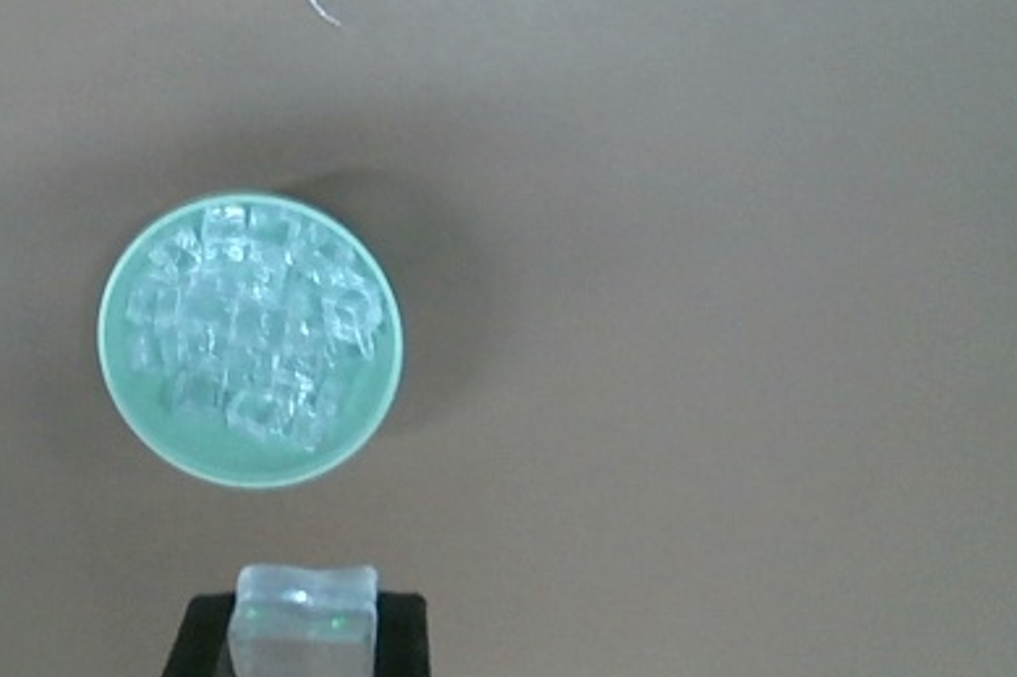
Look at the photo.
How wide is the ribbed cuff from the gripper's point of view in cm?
Not in view
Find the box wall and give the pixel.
Not visible
Give a pixel on a bowl, and its distance along the optical axis in cm.
(126, 396), 45 centimetres
